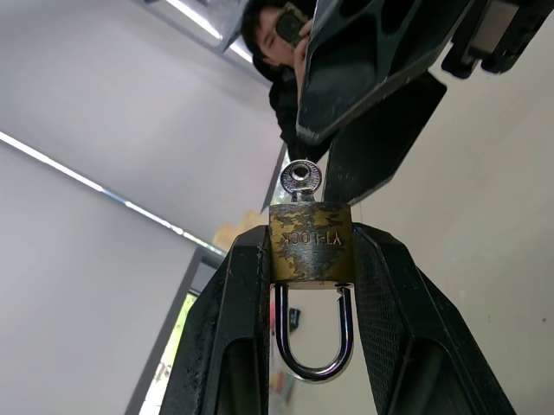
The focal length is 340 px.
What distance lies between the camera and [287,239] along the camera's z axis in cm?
9.5

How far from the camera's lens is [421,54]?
0.234 ft

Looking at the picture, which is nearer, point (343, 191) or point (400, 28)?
point (400, 28)

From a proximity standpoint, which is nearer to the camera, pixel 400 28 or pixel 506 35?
pixel 400 28

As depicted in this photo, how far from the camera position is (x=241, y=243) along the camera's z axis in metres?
0.086

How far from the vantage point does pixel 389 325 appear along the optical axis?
66 millimetres

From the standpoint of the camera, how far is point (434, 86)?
0.112 meters

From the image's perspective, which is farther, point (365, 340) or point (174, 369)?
point (365, 340)

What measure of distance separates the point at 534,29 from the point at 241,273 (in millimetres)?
109

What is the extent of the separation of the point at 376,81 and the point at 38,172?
1.064 meters

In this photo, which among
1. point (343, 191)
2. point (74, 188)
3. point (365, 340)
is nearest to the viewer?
point (365, 340)

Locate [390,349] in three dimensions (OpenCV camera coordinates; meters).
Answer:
(0.022, 0.027, 0.065)

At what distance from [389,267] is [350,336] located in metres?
0.036

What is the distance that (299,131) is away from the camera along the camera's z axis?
0.099 m

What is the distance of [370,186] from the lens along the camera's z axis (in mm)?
117

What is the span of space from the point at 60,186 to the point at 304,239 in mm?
1014

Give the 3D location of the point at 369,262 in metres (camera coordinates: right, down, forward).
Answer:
(0.022, 0.013, 0.082)

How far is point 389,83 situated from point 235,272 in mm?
53

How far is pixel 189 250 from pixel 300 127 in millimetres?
951

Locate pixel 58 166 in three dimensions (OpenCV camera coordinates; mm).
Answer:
(-606, -117, 939)

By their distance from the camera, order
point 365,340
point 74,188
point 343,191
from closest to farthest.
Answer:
point 365,340
point 343,191
point 74,188

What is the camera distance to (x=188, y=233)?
3.419 ft

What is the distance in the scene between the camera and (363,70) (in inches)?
2.97
